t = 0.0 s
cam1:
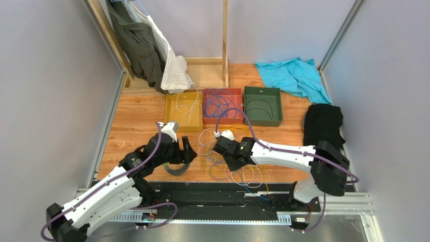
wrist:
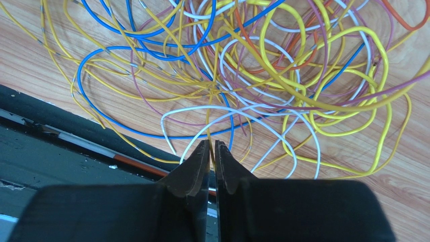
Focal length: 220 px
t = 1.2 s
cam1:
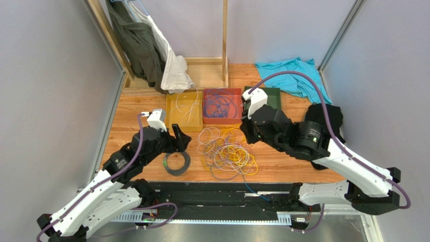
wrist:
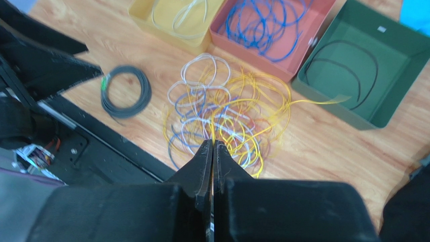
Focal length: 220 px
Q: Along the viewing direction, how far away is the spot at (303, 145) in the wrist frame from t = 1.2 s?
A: Around 45.0 centimeters.
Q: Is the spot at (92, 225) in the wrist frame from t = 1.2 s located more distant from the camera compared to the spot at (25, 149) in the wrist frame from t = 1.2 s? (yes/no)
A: No
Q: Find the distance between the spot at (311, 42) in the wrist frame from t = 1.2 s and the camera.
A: 43.8 centimeters from the camera.
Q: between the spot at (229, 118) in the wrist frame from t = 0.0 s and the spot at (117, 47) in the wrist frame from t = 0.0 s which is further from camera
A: The spot at (229, 118) in the wrist frame from t = 0.0 s sits farther back.
